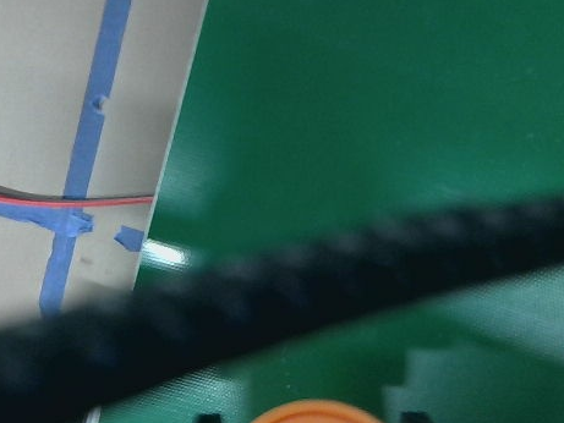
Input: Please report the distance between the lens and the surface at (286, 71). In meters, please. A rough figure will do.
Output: about 0.16 meters
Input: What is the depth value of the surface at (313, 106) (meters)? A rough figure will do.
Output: about 0.16 meters
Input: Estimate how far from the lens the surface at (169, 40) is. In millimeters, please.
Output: about 232 millimeters
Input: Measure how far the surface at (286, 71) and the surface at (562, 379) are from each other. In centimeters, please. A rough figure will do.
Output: about 13 centimeters
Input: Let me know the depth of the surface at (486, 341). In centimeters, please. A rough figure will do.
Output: about 17 centimeters
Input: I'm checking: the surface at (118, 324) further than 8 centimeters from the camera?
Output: yes
